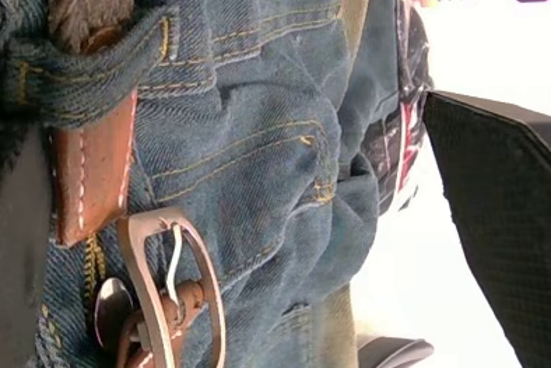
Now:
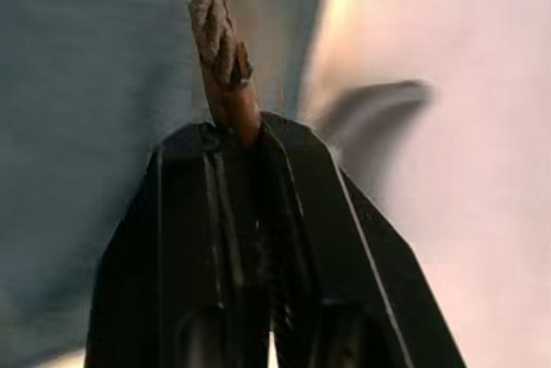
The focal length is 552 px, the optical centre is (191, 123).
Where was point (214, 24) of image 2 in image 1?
moved
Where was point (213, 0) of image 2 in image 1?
moved
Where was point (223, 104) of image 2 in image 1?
moved
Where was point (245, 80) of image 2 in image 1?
moved
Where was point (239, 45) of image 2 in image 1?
moved
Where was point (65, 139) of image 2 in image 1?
out of view
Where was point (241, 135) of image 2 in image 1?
moved
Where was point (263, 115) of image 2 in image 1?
on the gripper
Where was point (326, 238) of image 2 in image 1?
on the gripper
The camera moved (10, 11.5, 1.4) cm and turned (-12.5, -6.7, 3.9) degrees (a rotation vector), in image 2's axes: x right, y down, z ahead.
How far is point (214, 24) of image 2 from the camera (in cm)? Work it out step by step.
Same point in image 1: it moved, so can't triangulate
Depth: about 8.0 cm
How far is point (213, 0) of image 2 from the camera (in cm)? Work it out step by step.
Same point in image 1: it moved, so can't triangulate
Depth: about 7.9 cm
